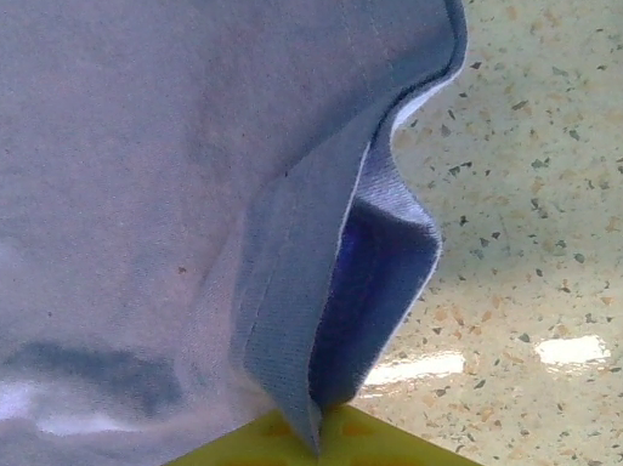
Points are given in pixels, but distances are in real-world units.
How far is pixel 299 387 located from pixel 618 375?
0.278 ft

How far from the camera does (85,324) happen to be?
0.16 meters

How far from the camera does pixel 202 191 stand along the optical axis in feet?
0.44

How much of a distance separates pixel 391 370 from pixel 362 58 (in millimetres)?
82

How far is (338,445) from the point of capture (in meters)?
0.07

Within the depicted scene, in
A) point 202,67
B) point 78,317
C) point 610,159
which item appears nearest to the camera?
point 610,159

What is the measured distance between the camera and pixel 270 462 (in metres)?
0.07

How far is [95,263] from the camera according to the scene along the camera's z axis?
0.15 meters

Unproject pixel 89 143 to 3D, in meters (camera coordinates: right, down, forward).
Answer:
(-0.065, -0.026, 0.140)

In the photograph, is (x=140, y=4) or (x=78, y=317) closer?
(x=140, y=4)

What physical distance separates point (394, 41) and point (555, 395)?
3.82 inches

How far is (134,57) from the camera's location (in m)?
0.13

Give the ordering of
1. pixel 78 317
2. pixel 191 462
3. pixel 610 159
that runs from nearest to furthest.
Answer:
pixel 191 462 < pixel 610 159 < pixel 78 317

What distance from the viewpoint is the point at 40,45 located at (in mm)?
137

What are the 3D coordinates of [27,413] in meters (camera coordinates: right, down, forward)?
(-0.103, 0.066, 0.168)

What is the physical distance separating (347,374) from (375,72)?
2.78 inches

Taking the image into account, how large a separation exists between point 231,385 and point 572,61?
12.2cm

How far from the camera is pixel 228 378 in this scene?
0.14 m

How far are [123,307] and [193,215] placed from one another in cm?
4.2

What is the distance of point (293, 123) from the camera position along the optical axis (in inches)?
4.81

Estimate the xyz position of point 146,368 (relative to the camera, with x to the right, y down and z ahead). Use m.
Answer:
(-0.054, 0.044, 0.152)

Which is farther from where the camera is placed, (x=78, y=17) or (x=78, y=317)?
(x=78, y=317)
